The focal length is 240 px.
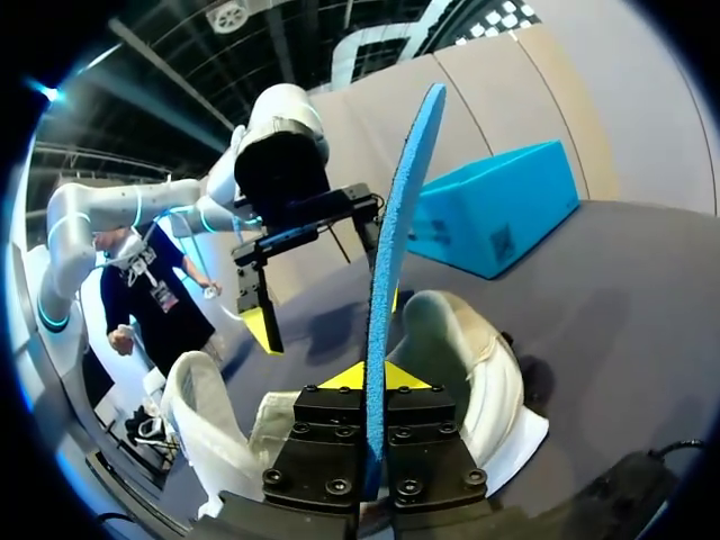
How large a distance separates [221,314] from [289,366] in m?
1.683

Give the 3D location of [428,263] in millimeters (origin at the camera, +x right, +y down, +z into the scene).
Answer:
(107, -27, 481)

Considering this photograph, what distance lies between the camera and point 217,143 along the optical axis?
412.0 centimetres

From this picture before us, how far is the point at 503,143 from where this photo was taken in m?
1.494

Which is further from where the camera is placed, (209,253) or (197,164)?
(197,164)

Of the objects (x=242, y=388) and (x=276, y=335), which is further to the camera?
(x=242, y=388)

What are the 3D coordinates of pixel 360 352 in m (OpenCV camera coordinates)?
(-0.022, 0.106, 0.317)

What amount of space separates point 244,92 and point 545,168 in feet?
19.344

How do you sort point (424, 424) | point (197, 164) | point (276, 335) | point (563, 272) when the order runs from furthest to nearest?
point (197, 164), point (563, 272), point (276, 335), point (424, 424)

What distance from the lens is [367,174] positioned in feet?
5.337

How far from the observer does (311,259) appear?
1675mm

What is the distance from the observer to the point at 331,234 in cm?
159.3

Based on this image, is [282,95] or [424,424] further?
[282,95]

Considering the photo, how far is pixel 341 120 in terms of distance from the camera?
4.876 feet

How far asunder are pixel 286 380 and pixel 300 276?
4.837ft

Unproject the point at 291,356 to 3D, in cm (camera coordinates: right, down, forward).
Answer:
(-15.9, 15.0, 41.1)

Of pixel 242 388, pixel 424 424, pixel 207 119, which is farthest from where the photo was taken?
pixel 207 119

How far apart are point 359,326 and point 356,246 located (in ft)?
4.175

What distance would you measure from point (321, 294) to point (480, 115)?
1832mm

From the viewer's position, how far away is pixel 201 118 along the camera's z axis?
325.8 centimetres

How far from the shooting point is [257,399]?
31.8cm

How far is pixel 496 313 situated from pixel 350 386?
21.6cm

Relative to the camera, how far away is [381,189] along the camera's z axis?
66.37 inches
